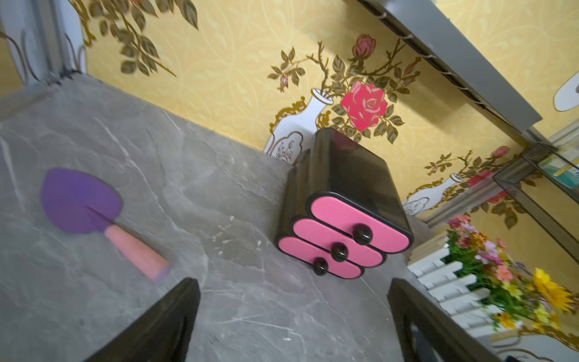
Give the lateral move that would center the gripper on the purple trowel at pixel <82, 201>. (Unit: centimeters) Answer in JSON. Use signs: + is right.
Answer: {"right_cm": -30}
If we only count the gripper's forward direction, how far is the purple trowel at pixel <82, 201> from the fingertips (centimeters)? Answer in JSON.
Answer: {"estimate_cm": 18}
